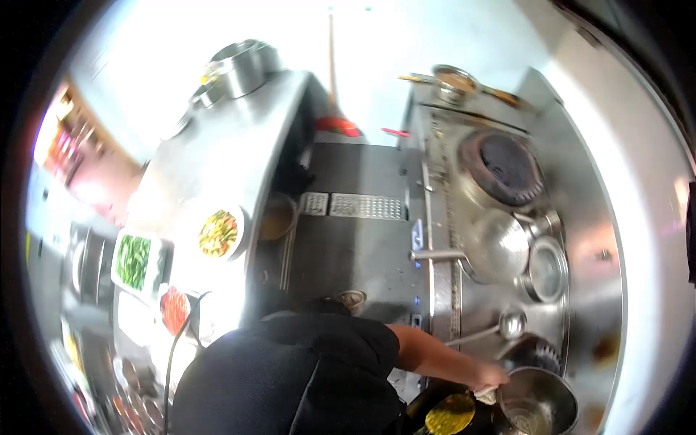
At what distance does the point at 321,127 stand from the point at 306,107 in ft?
0.620

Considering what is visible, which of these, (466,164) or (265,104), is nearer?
(466,164)

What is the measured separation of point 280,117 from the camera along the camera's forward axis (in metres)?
1.217

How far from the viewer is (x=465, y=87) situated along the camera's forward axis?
1.016 metres

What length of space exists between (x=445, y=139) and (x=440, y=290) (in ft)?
2.428

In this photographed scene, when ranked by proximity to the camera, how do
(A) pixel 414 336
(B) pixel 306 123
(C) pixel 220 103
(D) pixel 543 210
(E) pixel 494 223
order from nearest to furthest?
(A) pixel 414 336 < (E) pixel 494 223 < (D) pixel 543 210 < (C) pixel 220 103 < (B) pixel 306 123

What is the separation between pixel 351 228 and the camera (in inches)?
64.11

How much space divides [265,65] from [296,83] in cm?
25.4

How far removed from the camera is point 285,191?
1.406 m

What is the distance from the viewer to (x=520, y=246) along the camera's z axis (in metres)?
0.753

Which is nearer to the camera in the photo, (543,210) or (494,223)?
(494,223)

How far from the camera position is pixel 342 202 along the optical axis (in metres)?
1.704

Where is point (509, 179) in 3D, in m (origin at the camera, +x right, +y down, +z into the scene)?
(0.756, -0.274, 0.975)

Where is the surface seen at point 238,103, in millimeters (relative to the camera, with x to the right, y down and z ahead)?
(-794, -808, 1066)

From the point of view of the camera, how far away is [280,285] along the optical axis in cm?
121.8

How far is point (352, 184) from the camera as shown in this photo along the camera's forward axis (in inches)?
66.84

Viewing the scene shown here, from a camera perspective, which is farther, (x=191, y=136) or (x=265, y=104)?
(x=265, y=104)

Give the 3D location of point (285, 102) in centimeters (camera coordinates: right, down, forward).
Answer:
(-51.8, -84.3, 120.9)

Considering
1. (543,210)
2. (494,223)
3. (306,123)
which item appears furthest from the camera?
(306,123)

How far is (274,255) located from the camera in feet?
3.879

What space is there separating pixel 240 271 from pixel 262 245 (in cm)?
47.2

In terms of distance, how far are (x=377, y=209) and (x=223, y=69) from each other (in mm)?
1475

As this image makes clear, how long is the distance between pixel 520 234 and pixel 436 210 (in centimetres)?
37.5
